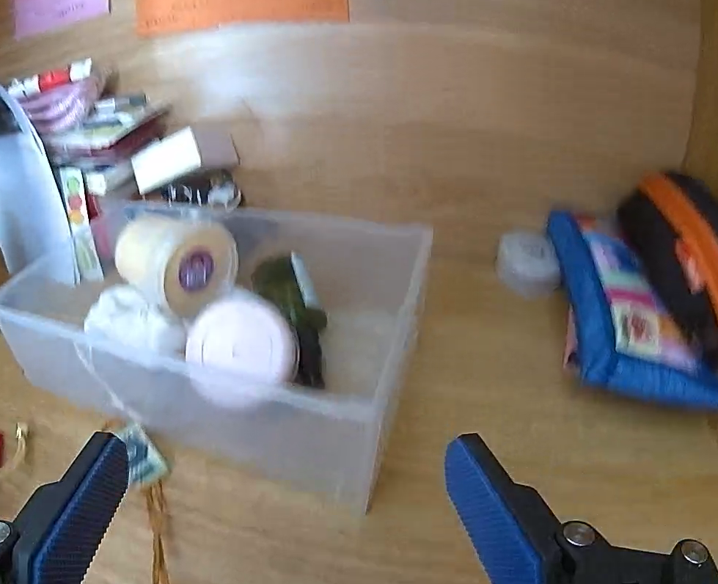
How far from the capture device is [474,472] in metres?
0.094

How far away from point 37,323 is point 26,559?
8.02 inches

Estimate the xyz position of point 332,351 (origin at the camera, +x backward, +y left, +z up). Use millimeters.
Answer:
(-311, 18, -41)

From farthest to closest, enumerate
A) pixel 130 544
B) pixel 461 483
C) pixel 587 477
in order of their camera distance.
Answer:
1. pixel 587 477
2. pixel 130 544
3. pixel 461 483

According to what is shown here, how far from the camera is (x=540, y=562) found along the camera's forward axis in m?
0.064

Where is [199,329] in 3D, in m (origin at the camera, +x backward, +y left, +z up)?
(-0.240, 0.088, -0.021)

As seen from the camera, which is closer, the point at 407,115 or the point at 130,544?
the point at 130,544

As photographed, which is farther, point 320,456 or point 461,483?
point 320,456

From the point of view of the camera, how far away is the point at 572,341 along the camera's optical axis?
305 millimetres

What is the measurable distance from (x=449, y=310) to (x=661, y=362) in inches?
6.82

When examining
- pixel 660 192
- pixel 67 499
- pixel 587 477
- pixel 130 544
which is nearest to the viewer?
pixel 67 499

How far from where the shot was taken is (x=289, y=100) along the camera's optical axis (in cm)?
38.8

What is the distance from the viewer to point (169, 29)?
35.8cm

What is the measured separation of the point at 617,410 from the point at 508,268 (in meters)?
0.157

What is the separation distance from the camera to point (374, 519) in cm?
20.8

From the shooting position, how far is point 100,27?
0.358 m

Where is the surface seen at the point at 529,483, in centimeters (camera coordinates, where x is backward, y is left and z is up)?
(-22.7, -10.0, -10.4)

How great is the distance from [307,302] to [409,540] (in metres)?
0.155

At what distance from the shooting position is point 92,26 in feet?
1.171

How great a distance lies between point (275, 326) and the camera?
0.790ft

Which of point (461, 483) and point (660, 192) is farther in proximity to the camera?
point (660, 192)

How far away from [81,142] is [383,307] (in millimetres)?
285

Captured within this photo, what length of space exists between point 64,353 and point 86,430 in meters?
0.057
